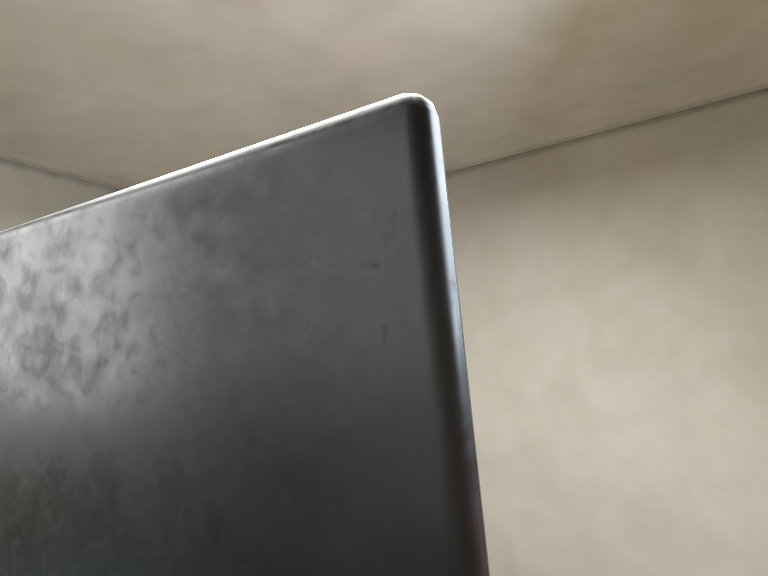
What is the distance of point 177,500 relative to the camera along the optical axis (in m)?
0.566

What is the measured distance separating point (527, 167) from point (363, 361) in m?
3.416

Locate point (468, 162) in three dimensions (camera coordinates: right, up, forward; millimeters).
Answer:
(526, 781, 3798)

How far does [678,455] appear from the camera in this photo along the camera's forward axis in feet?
10.355

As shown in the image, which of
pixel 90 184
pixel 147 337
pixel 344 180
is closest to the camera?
pixel 344 180

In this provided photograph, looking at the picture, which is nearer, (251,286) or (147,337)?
(251,286)

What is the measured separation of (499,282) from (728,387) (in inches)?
52.20

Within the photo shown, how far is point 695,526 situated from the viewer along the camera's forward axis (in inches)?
121.68

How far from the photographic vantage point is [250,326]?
54.1 centimetres

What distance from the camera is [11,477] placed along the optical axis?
695 millimetres

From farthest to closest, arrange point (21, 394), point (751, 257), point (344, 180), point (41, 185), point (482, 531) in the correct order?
point (41, 185)
point (751, 257)
point (21, 394)
point (344, 180)
point (482, 531)

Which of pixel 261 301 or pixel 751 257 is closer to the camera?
pixel 261 301

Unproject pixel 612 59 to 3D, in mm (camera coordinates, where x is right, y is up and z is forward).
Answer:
(998, 998, 2665)

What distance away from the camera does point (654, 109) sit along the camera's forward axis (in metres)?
3.246

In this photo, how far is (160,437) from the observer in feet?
1.917

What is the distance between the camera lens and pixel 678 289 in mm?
3224

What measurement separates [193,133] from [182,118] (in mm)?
174

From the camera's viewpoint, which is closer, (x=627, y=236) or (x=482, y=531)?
(x=482, y=531)

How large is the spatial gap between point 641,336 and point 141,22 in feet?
9.135

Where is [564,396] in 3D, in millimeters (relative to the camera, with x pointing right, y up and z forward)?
(1024, -616, 3462)

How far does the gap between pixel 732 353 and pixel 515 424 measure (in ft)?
3.952

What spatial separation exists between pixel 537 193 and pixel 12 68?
2691 millimetres

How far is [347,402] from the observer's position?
0.485 m
